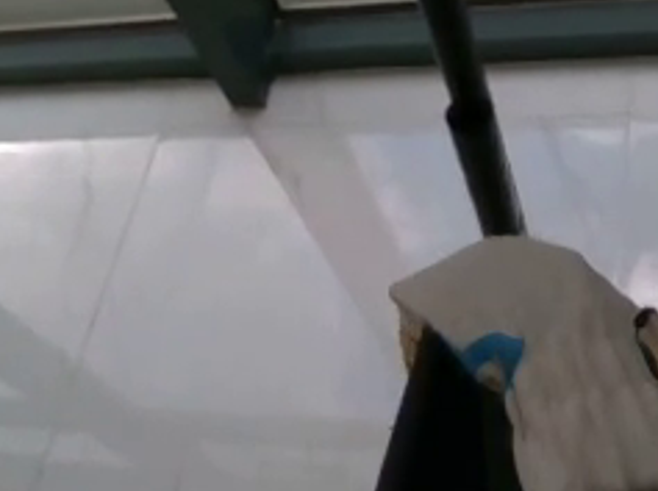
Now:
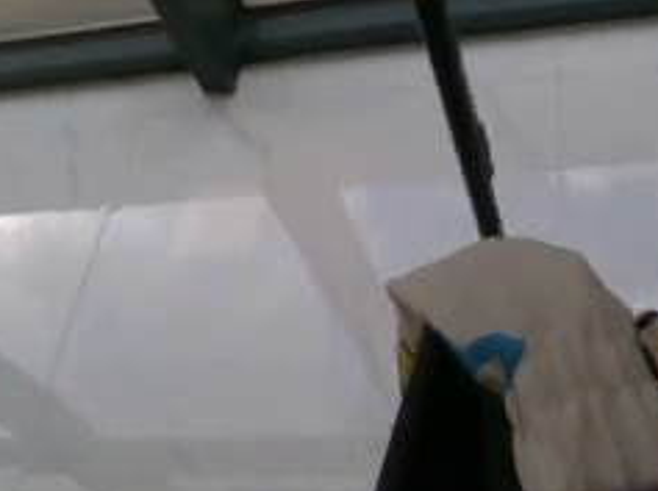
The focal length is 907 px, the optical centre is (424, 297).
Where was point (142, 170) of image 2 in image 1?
[161, 190]
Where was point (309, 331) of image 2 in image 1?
[332, 400]
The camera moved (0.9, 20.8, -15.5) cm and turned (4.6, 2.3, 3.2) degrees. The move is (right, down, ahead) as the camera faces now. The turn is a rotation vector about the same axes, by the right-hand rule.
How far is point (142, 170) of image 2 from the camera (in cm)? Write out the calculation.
Same point in image 1: (161, 190)
Lens distortion: small
Without the rotation = (161, 190) rotated by (-4.6, -2.3, -3.2) degrees = (119, 278)
Shift in y = 278 - 170 = 108 px
Pixels from centre = 278 - 297 = -19 px
Depth = (focal length * move down - pixels from centre * move ahead) / shift = (907 * 20.8 - (-19) * (-15.5)) / 108 = (18865.6 - 294.5) / 108 = 18571.1 / 108 = 172.0 cm
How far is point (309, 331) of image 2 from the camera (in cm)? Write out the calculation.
Same point in image 1: (332, 400)
Lens distortion: small
Without the rotation = (332, 400) rotated by (-4.6, -2.3, -3.2) degrees = (302, 481)
Shift in y = 481 - 331 = 150 px
Pixels from centre = 481 - 297 = 184 px
Depth = (focal length * move down - pixels from centre * move ahead) / shift = (907 * 20.8 - 184 * (-15.5)) / 150 = (18865.6 - (-2852)) / 150 = 21717.6 / 150 = 144.8 cm
